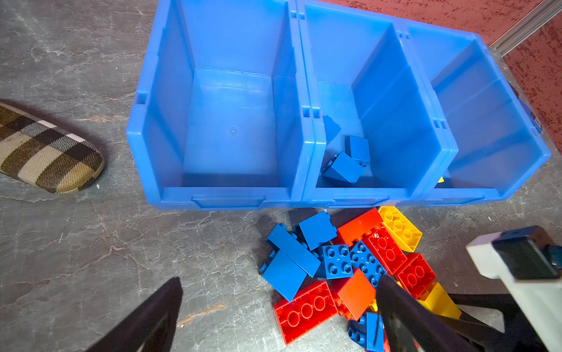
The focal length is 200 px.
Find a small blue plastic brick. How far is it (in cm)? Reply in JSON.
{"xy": [334, 268], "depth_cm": 21.4}
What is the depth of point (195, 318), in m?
0.206
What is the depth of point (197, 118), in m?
0.284
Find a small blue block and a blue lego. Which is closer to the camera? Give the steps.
Small blue block: pixel (356, 143), depth ≈ 30.8 cm
Blue lego: pixel (282, 240), depth ≈ 22.1 cm
Depths: 22.1 < 30.8
Answer: blue lego
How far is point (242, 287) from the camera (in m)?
0.225
